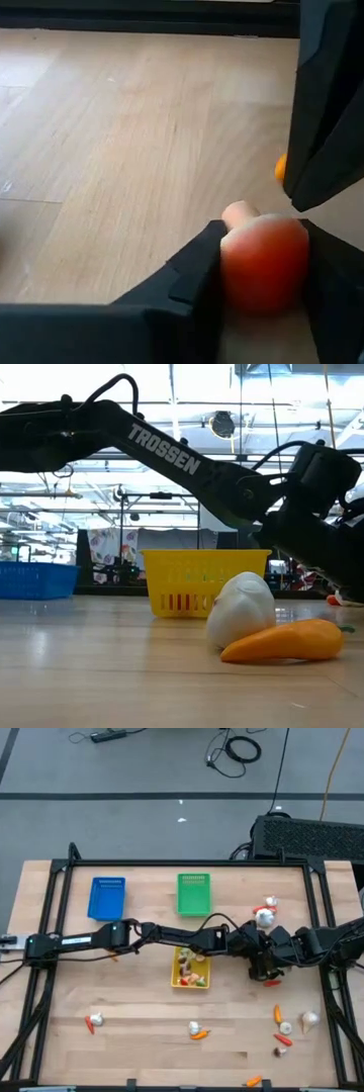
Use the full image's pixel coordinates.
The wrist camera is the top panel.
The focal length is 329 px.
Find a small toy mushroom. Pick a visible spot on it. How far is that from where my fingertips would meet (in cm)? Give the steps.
Where the fingertips would meet: pixel (260, 242), depth ≈ 11.0 cm
Small toy mushroom: pixel (264, 264), depth ≈ 8.2 cm
Forward = object depth - fingertip depth = 8.2 - 11.0 = -2.8 cm
Right of the fingertips ≈ -0.1 cm
Down from the fingertips ≈ 0.1 cm
Straight-line distance = √(forward² + right² + down²) = √((-2.8)² + (-0.1)² + 0.1²) = 2.8 cm
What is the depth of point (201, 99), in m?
0.16
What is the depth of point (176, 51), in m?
0.19
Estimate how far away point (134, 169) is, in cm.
13.0
